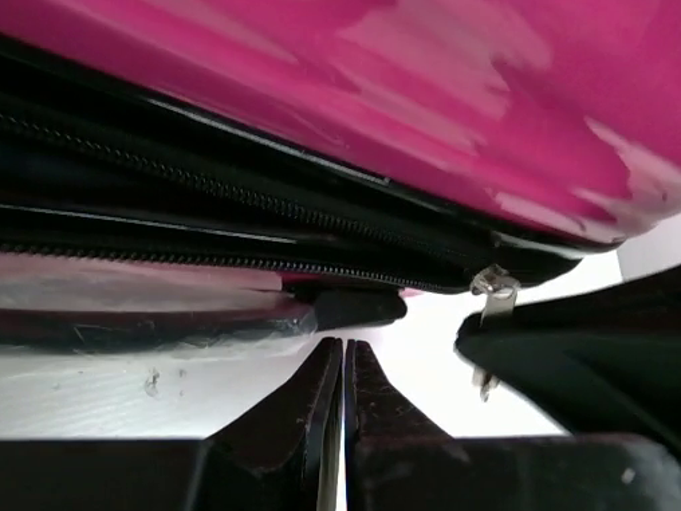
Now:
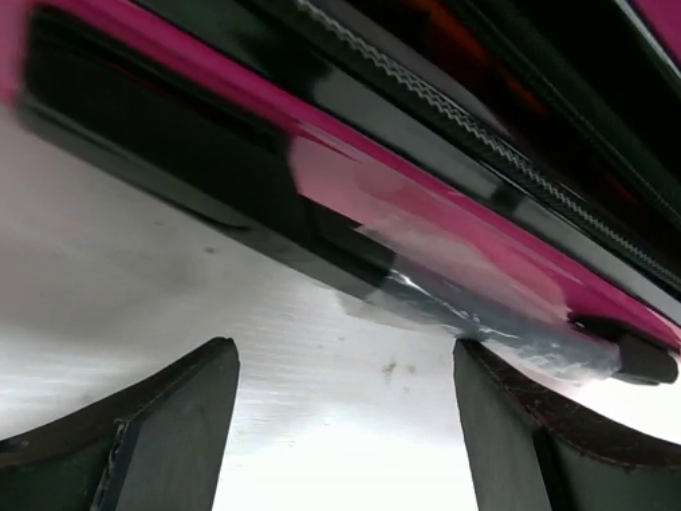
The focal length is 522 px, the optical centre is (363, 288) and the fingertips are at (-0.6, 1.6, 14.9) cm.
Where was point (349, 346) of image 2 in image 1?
[91, 376]
